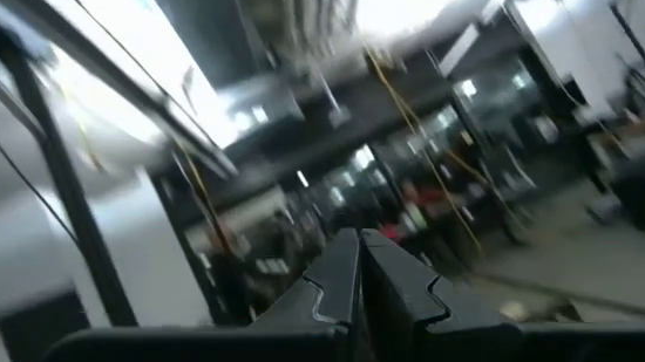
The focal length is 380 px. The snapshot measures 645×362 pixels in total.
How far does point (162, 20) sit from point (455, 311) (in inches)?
126.64

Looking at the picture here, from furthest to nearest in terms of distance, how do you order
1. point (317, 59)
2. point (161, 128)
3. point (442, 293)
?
point (317, 59) → point (161, 128) → point (442, 293)

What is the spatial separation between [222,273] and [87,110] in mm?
1725

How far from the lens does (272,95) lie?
454.3 centimetres

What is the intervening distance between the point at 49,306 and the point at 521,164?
16.700 feet

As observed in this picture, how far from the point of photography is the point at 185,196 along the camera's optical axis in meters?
3.76

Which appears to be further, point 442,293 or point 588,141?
point 588,141

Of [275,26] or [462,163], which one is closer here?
[275,26]

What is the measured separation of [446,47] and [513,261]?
2803mm

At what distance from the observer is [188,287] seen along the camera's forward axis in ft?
10.61

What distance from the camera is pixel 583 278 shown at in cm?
288.3

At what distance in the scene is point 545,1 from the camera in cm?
431.9

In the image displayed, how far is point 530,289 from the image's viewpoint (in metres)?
3.17

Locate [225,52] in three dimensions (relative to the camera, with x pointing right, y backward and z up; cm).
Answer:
(-87.2, -346.4, 116.6)

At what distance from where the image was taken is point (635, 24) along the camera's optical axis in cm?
379.7

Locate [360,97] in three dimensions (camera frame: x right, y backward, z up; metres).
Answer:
(0.490, -4.867, 1.062)

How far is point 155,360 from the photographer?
0.109ft

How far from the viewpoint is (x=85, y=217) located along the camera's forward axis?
6.877 feet

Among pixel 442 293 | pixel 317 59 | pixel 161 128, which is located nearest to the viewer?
pixel 442 293

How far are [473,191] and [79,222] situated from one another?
13.695 feet

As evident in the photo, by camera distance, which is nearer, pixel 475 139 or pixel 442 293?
pixel 442 293

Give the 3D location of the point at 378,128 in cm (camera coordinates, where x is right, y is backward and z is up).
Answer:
(70.7, -481.2, 66.6)

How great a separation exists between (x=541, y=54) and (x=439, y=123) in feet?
4.56
